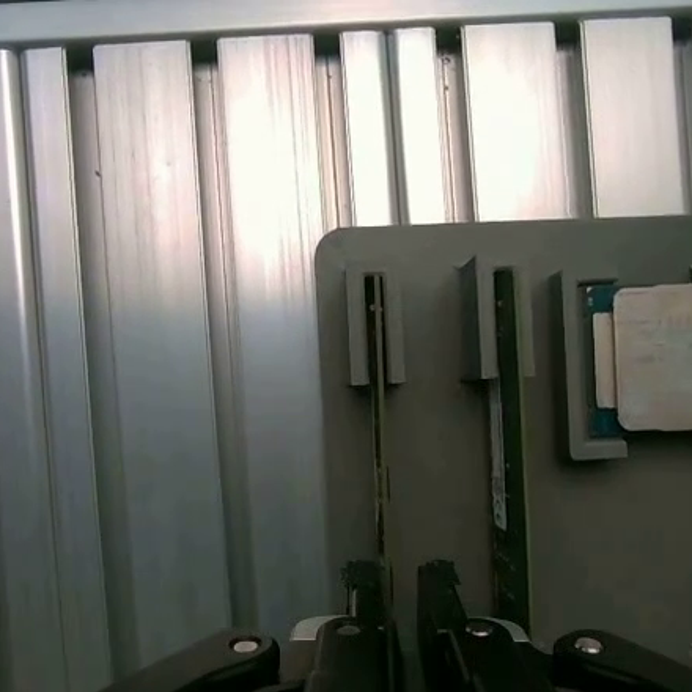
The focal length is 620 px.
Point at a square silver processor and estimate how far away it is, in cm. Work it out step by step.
Position in the image: (681, 345)
Edges: (681, 285), (681, 430)
Apparent span = 430 − 285 = 145 px
Physical span ≈ 4.3 cm
Depth = focal length × physical span / apparent span = 620 × 4.3 / 145 = 18.4 cm
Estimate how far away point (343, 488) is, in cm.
19.5
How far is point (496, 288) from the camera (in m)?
0.175
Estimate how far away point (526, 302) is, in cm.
17.1
